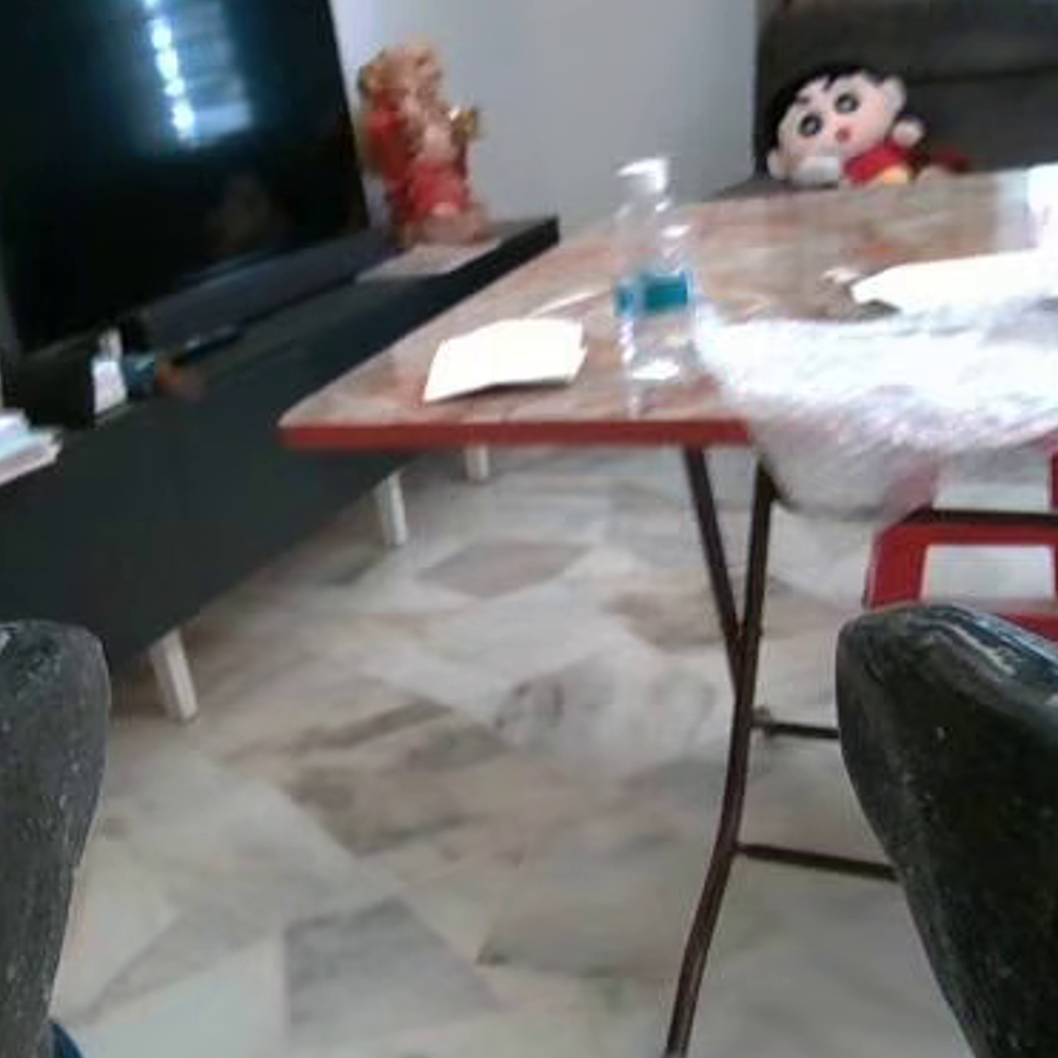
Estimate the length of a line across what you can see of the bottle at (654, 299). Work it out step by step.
Actual span ≈ 13.9 cm
Endpoints: (654, 158), (654, 377)
Apparent span = 377 - 158 = 219 px
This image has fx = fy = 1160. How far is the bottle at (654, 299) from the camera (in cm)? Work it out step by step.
Depth = focal length × actual span / apparent span = 1160 × 13.9 / 219 = 73.6 cm
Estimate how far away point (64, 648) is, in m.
0.093
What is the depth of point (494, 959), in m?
1.273
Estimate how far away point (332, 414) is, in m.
0.828
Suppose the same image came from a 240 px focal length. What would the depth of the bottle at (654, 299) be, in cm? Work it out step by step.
Depth = focal length × actual span / apparent span = 240 × 13.9 / 219 = 15.2 cm
